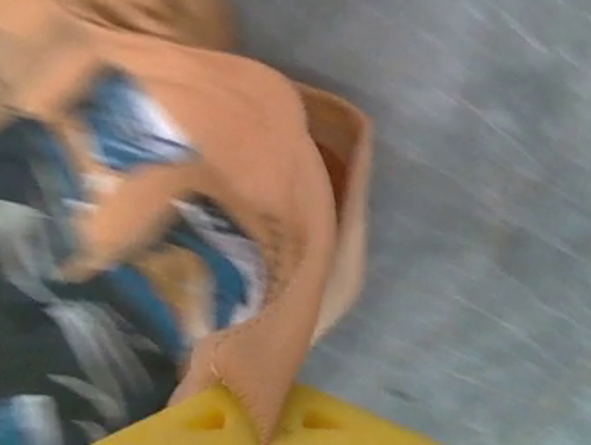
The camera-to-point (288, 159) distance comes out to 9.3 in.
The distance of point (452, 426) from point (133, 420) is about 4.8 in.
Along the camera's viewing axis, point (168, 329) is 10.7 in out.
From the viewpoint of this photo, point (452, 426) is 10.1 in away.
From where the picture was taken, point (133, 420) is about 11.1 in away.
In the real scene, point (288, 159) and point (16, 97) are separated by 4.9 in, point to point.
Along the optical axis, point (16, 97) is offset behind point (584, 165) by 2.0 in.
